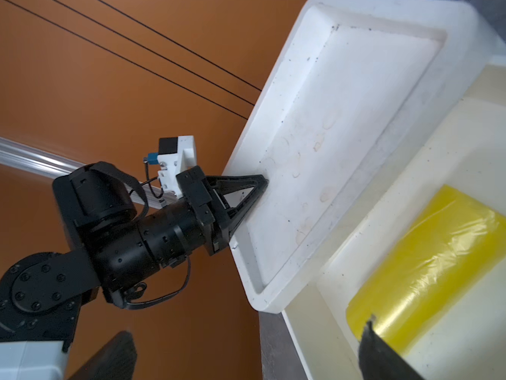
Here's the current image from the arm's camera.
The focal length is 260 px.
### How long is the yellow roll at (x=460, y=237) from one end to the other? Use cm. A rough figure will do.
approx. 13 cm

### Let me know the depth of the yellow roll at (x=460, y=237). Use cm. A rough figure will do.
approx. 17 cm

